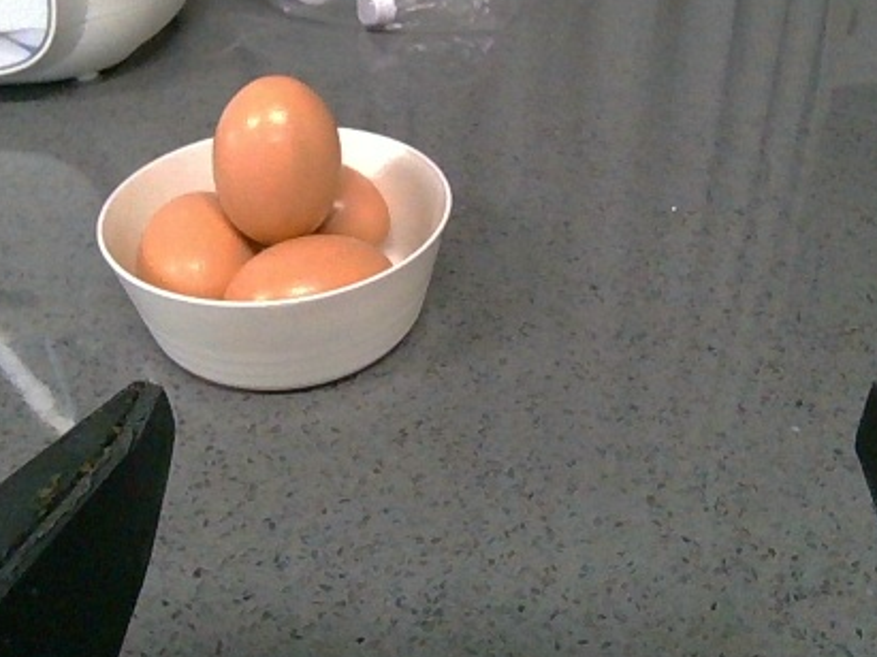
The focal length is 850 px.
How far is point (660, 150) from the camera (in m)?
0.427
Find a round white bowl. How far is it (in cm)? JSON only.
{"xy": [280, 321], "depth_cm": 24.7}
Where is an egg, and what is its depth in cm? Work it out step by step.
Pixel: (280, 158)
Edge pixels: (260, 77), (290, 238)
Apparent size = √((290 − 260)² + (238 − 77)²) = 164 px
True size ≈ 5.4 cm
Depth = focal length × true size / apparent size = 850 × 5.4 / 164 = 28.0 cm
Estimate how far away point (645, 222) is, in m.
0.367
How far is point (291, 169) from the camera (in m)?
0.272
